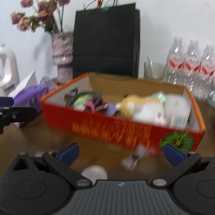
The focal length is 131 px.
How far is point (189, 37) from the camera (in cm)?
39.2
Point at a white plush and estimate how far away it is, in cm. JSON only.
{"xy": [149, 113], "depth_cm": 22.2}
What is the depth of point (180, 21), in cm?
37.1
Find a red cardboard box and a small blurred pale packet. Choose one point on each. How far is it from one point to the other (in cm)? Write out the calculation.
Red cardboard box: at (104, 125), depth: about 22.2 cm
Small blurred pale packet: at (133, 160), depth: about 21.3 cm
Difference across the image: about 7.8 cm
Depth difference = 22.2 - 21.3 = 0.9 cm
Straight-line distance = sqrt(difference across the image^2 + depth difference^2) = sqrt(7.8^2 + 0.9^2) = 7.9 cm
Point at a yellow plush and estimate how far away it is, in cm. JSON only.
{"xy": [130, 102], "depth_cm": 29.3}
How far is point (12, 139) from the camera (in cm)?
23.3
